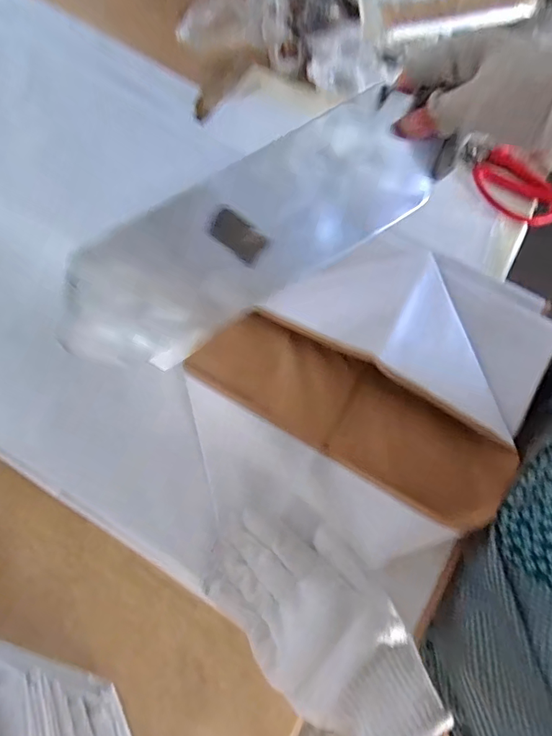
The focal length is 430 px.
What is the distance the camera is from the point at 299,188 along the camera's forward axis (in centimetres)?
32.4

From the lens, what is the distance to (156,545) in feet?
1.103

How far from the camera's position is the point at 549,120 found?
0.293 m

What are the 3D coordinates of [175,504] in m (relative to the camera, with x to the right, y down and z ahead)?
(-0.081, 0.110, 0.347)

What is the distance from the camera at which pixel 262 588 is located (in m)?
0.313

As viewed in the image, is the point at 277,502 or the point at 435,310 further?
the point at 435,310

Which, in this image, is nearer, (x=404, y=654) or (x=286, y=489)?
(x=404, y=654)

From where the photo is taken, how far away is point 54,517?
0.359 metres

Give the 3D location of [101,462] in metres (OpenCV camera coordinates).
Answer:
(-0.142, 0.077, 0.351)

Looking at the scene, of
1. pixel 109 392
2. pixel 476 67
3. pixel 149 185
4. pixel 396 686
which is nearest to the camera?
pixel 396 686

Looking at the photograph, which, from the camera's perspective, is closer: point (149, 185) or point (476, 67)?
point (476, 67)

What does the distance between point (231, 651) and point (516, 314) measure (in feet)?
1.218

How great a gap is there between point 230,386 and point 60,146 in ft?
1.040

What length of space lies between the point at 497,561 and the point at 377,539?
85 millimetres

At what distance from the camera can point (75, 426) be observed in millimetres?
359

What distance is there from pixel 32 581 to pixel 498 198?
559 millimetres

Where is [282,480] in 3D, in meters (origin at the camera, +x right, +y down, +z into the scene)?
(0.005, 0.094, 0.359)

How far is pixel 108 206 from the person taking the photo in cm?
42.6

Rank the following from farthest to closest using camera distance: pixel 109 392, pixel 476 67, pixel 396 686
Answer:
pixel 109 392 > pixel 476 67 > pixel 396 686

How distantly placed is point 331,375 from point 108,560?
239 mm

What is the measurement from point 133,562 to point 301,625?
14.4cm

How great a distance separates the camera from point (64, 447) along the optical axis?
1.156ft

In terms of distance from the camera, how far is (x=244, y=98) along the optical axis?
491 millimetres
